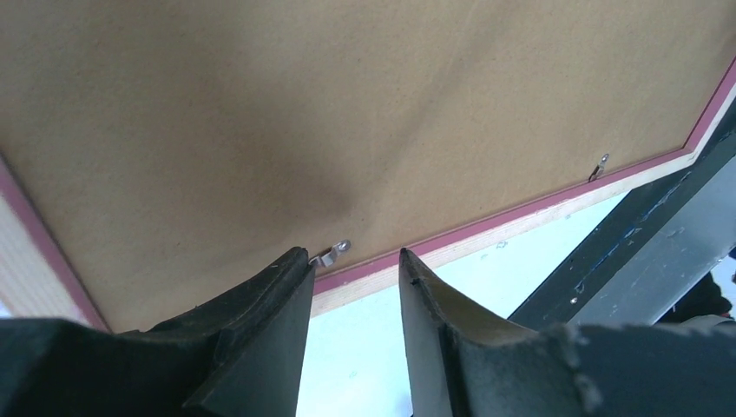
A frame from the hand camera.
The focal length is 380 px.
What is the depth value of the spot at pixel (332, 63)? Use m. 0.128 m
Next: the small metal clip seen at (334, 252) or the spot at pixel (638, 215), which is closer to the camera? The small metal clip seen at (334, 252)
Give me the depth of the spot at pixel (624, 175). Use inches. 10.8 in
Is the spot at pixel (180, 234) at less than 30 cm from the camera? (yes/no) Yes
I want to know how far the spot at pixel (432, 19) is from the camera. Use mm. 137 mm
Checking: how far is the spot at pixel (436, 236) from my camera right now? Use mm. 211 mm
